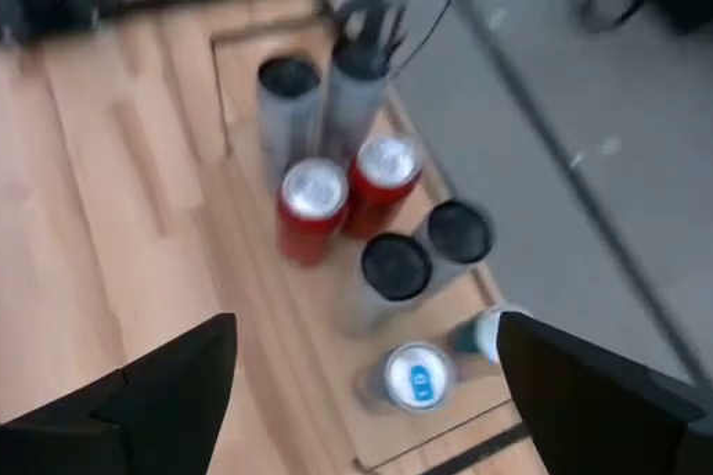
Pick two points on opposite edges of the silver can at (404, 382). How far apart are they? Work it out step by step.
Actual span ≈ 4.6 cm
Endpoints: (404, 345), (404, 410)
Span in the image = 410 - 345 = 65 px
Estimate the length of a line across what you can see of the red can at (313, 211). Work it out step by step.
Actual span ≈ 5.9 cm
Endpoints: (276, 207), (345, 216)
Span in the image = √((345 - 276)² + (216 - 207)²) = 70 px
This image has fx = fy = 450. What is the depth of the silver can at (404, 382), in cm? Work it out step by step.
Distance from the camera = focal length · actual span / span in the image = 450 · 4.6 / 65 = 31.8 cm
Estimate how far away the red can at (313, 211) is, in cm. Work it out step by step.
Distance from the camera = focal length · actual span / span in the image = 450 · 5.9 / 70 = 37.9 cm
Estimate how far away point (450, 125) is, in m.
1.682
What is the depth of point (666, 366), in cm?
145.2
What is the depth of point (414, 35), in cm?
181.7
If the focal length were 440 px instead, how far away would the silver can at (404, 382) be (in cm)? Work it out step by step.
Distance from the camera = focal length · actual span / span in the image = 440 · 4.6 / 65 = 31.1 cm
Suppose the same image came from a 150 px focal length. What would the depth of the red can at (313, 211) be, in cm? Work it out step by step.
Distance from the camera = focal length · actual span / span in the image = 150 · 5.9 / 70 = 12.6 cm
